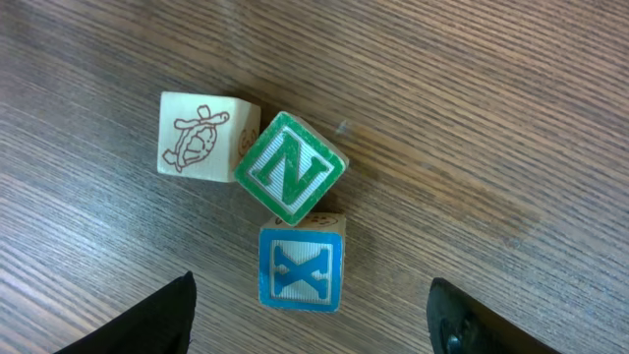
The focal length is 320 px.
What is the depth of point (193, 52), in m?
0.142
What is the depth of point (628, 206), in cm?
12.3
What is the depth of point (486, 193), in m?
0.130
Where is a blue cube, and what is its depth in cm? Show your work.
Pixel: (302, 250)
Opposite edges: (260, 260), (342, 263)
Size in the image = √((342 - 260)² + (263 - 260)²) = 82 px
Actual size ≈ 3.0 cm
Distance = focal length × actual size / size in the image = 320 × 3.0 / 82 = 11.7 cm
